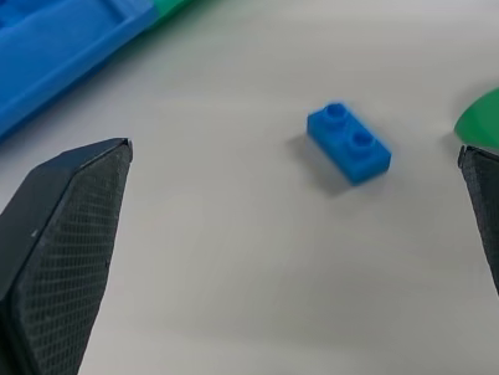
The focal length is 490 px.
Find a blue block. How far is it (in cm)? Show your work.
Location: (350, 144)
Opposite edges: (320, 111), (376, 174)
Size in the image = sqrt((376 - 320)**2 + (174 - 111)**2) = 84 px
True size ~ 3.0 cm
Depth = focal length * true size / size in the image = 490 * 3.0 / 84 = 17.5 cm
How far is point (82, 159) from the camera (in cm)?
8.1
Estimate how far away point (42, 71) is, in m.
0.173
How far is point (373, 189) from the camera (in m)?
0.165
